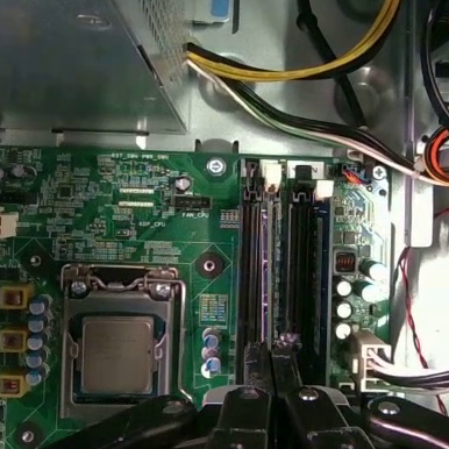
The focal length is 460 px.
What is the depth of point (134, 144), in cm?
20.6
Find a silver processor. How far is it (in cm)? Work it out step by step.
Location: (118, 351)
Edge pixels: (116, 315), (116, 397)
Size in the image = 397 − 315 = 82 px
True size ≈ 3.4 cm
Distance = focal length × true size / size in the image = 460 × 3.4 / 82 = 19.1 cm
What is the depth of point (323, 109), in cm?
21.6
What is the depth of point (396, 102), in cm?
21.8
